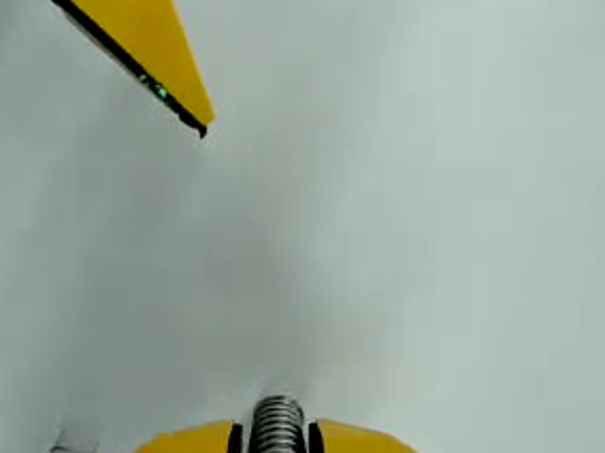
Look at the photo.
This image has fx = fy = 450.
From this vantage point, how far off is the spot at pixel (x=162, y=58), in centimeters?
Maybe 8.4 centimeters.
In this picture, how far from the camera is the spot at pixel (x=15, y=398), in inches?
The depth is 5.4 inches.
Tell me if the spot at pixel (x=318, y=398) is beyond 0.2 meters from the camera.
Nope.
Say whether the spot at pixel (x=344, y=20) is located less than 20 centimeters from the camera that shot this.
Yep.
